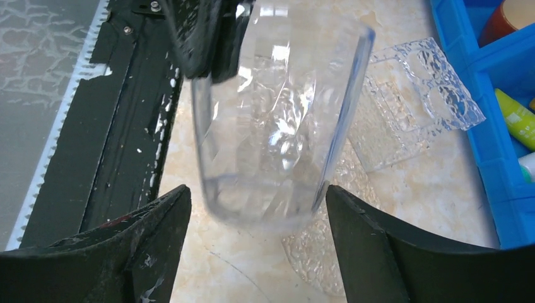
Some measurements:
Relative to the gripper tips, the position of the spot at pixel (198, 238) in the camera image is lower.
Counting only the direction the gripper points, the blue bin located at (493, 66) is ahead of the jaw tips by 17.6 centimetres.
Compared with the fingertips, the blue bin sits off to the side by 24.6 centimetres right.
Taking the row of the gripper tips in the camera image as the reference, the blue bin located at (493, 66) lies above it.
